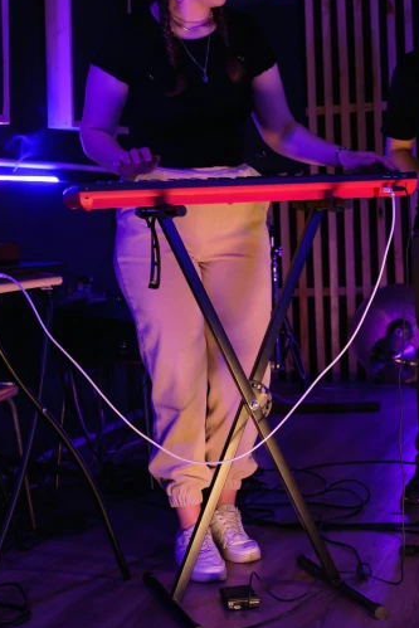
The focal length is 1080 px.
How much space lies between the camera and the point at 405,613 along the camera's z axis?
112 inches

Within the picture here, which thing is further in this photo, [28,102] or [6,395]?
[28,102]

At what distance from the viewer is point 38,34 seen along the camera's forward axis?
16.2 ft

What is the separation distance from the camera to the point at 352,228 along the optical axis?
7.22m

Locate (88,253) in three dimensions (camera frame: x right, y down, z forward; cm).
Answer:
(-62, -31, 563)

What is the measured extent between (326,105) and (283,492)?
3578 mm

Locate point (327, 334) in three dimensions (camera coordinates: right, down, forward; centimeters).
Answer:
(81, 14, 740)

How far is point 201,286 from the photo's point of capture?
2818mm

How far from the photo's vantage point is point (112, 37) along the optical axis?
3.06 meters

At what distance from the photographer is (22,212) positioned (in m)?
4.88

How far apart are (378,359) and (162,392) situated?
3.84 meters

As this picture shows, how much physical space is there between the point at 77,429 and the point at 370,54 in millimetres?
3397

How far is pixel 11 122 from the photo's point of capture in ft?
15.5

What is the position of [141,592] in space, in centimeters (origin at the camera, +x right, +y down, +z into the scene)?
(-19, 79, 312)

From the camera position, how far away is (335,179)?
97.5 inches

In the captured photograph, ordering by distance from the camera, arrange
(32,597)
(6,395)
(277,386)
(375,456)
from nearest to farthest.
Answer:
1. (32,597)
2. (6,395)
3. (375,456)
4. (277,386)

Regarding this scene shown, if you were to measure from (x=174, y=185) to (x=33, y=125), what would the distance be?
2.63 meters

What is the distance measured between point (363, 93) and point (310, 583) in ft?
15.1

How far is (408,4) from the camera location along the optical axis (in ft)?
22.8

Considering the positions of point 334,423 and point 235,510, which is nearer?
point 235,510

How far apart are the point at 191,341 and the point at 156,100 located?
2.27 feet

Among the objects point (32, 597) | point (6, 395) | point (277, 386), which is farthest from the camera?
point (277, 386)

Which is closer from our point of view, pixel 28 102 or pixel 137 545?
pixel 137 545
